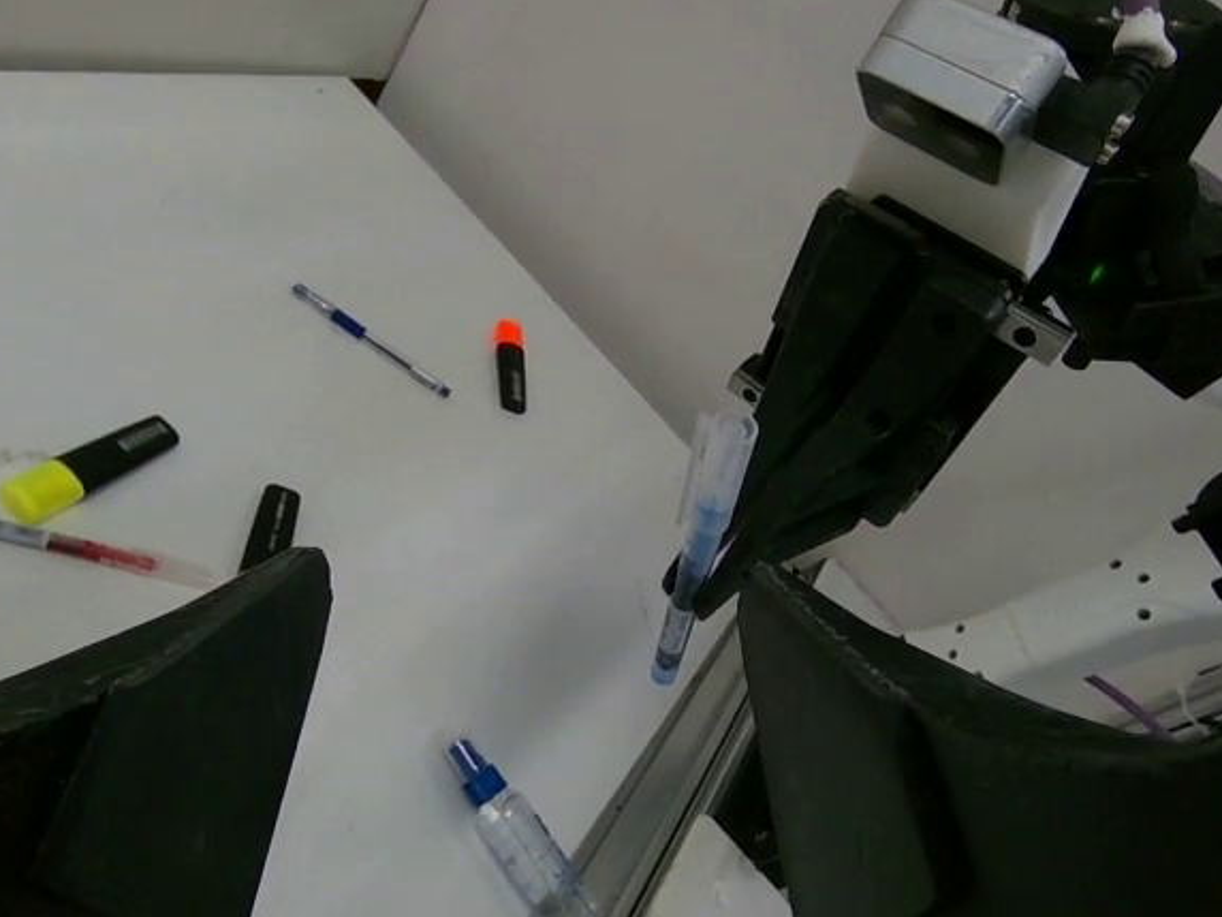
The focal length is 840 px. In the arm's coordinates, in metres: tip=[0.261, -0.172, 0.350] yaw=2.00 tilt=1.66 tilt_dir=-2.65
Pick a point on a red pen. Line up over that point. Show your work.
Red pen: pixel (37, 541)
Where the gripper would land: below the picture
Error right in the picture ≈ -0.109 m
Error up in the picture ≈ 0.191 m
Picture right, in the arm's axes = (cos(yaw), sin(yaw)) = (cos(2.00), sin(2.00)) = (-0.416, 0.909)
Picture up, in the arm's axes = (-sin(yaw), cos(yaw)) = (-0.909, -0.416)
Move = error right * picture right + error up * picture up = -0.109 * (-0.416, 0.909) + 0.191 * (-0.909, -0.416) = (-0.128, -0.179) m
New position = tip + move = (0.261, -0.172) + (-0.128, -0.179) = (0.133, -0.351) m
Length of the move = sqrt((-0.128)^2 + (-0.179)^2) = 0.220 m
Already lined up (within 0.02 m)? 0.220 >= 0.02, so no
